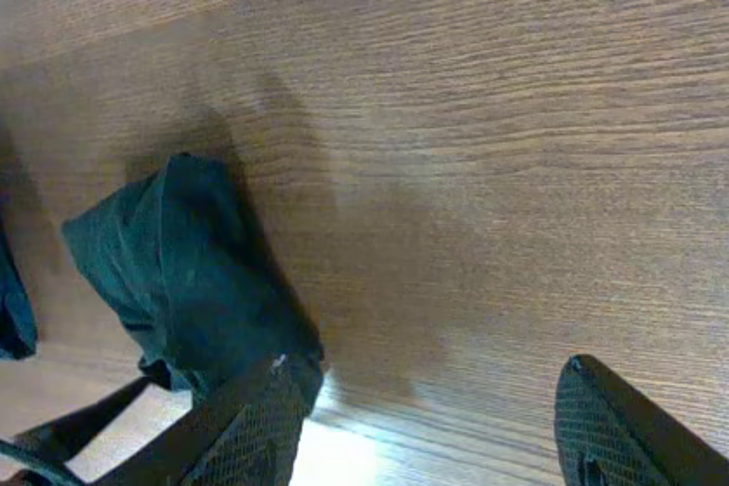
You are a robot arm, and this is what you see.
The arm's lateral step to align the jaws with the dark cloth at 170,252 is fourteen centimetres to the left.
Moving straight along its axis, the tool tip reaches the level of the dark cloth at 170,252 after twenty-one centimetres.
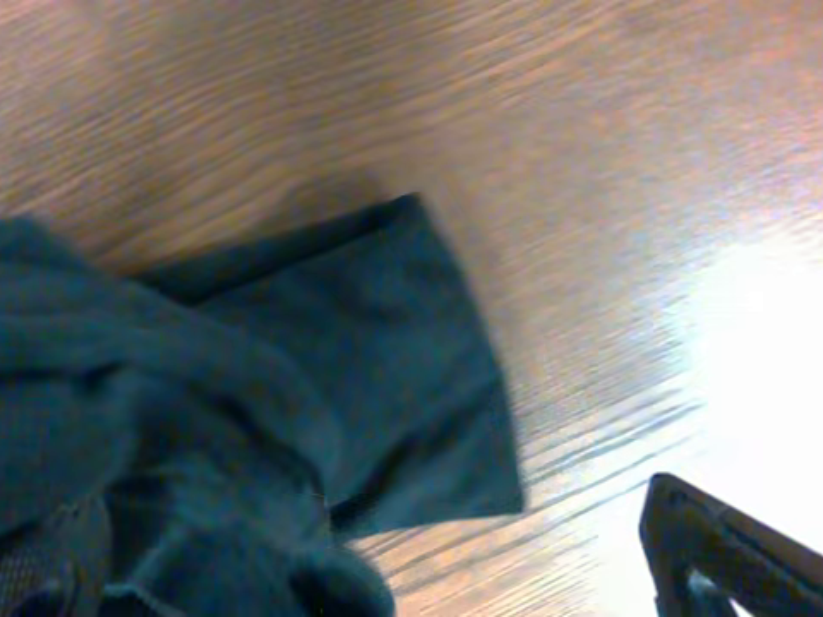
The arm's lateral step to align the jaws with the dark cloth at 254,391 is four centimetres to the left.
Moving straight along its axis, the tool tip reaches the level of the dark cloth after eight centimetres.
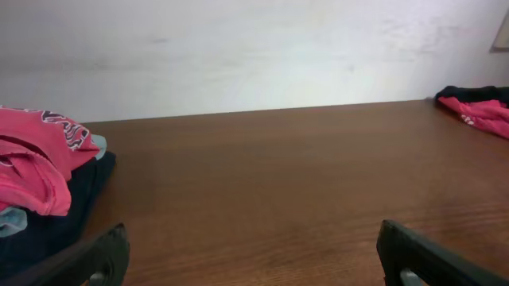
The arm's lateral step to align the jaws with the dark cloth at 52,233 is twenty centimetres to the left.
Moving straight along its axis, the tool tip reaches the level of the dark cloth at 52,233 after twelve centimetres.
